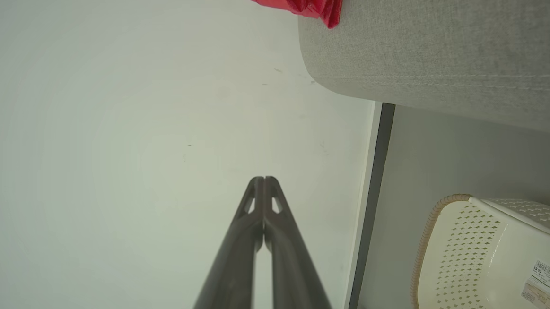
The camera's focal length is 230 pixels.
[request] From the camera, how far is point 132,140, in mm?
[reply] 608
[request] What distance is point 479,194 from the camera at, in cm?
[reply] 44.6
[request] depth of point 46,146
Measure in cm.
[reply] 57.6
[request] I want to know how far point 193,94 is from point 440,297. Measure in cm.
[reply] 71.0
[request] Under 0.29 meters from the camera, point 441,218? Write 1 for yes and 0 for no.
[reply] 0
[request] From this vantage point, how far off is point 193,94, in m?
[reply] 0.590
